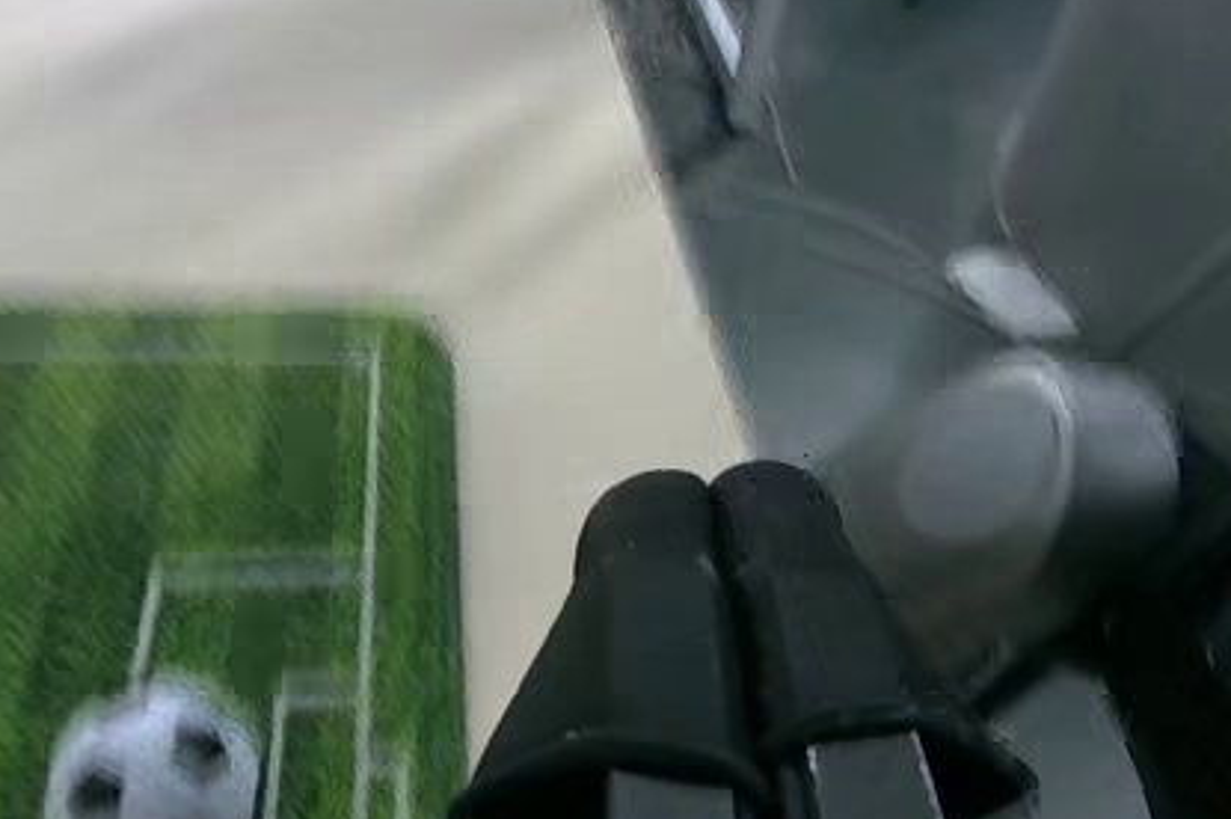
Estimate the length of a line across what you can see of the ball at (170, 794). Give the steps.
True size ≈ 2.3 cm
Endpoints: (48, 776), (250, 807)
Apparent size = √((250 − 48)² + (807 − 776)²) = 204 px
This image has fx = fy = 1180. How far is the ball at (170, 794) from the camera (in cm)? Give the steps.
Distance = focal length × true size / apparent size = 1180 × 2.3 / 204 = 13.3 cm
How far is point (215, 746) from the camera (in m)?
0.139
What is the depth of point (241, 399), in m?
0.192
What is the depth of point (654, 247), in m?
0.233
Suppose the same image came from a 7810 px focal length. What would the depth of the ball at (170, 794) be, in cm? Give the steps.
Distance = focal length × true size / apparent size = 7810 × 2.3 / 204 = 88.1 cm
